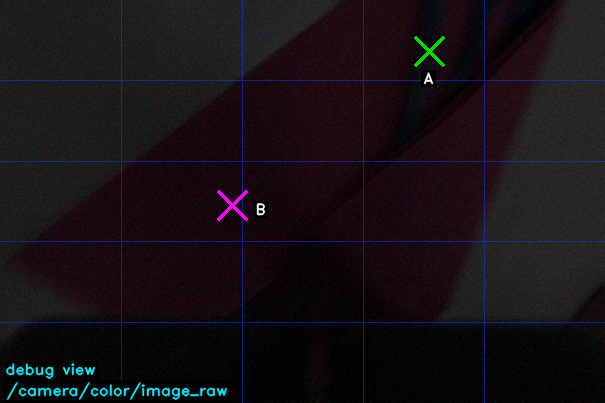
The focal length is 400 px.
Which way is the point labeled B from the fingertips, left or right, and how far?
Left 0.026 m
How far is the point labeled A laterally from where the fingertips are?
Right 0.038 m
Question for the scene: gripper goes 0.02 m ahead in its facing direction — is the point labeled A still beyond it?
Yes
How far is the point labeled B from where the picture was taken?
0.128 m
